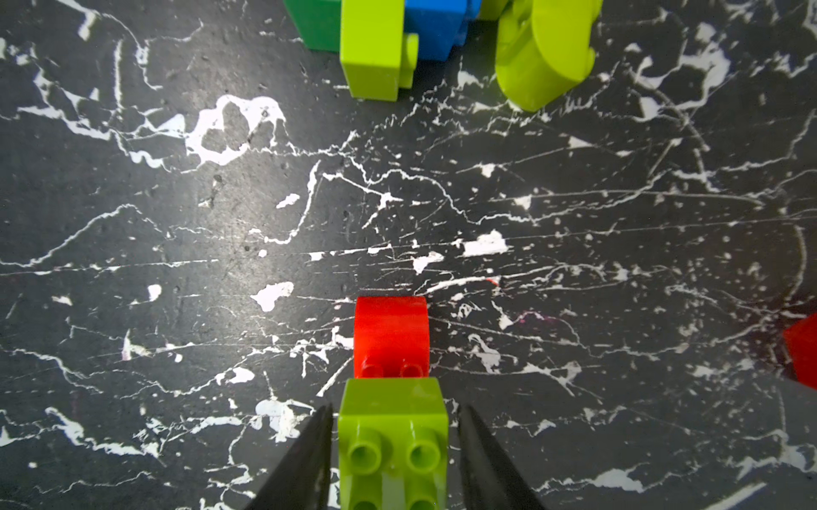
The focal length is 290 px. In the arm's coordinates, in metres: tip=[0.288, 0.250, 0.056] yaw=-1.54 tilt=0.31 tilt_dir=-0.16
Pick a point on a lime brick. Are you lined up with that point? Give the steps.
Lime brick: at (393, 424)
Going straight down, the gripper lands at: (398, 422)
Gap right in the picture ≈ -0.003 m
Gap up in the picture ≈ 0.010 m
Picture right, in the arm's axes = (cos(yaw), sin(yaw)) = (cos(-1.54), sin(-1.54)) = (0.031, -1.000)
Picture up, in the arm's axes = (-sin(yaw), cos(yaw)) = (1.000, 0.031)
Move = gap right · picture right + gap up · picture up = -0.003 · (0.031, -1.000) + 0.010 · (1.000, 0.031) = (0.010, 0.003) m
New position = tip + move = (0.288, 0.250) + (0.010, 0.003) = (0.298, 0.253) m
Length of the move = √(0.010² + 0.003²) = 0.010 m
Lined up (within 0.02 m)? 0.010 < 0.02, so yes
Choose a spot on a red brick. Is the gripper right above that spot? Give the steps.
Red brick: at (391, 336)
Going straight down, the gripper lands at: (398, 422)
Gap right in the picture ≈ -0.001 m
Gap up in the picture ≈ 0.019 m
Picture right, in the arm's axes = (cos(yaw), sin(yaw)) = (cos(-1.54), sin(-1.54)) = (0.031, -1.000)
Picture up, in the arm's axes = (-sin(yaw), cos(yaw)) = (1.000, 0.031)
Move = gap right · picture right + gap up · picture up = -0.001 · (0.031, -1.000) + 0.019 · (1.000, 0.031) = (0.019, 0.002) m
New position = tip + move = (0.288, 0.250) + (0.019, 0.002) = (0.307, 0.252) m
Length of the move = √(0.019² + 0.002²) = 0.019 m
Lined up (within 0.02 m)? 0.019 < 0.02, so yes
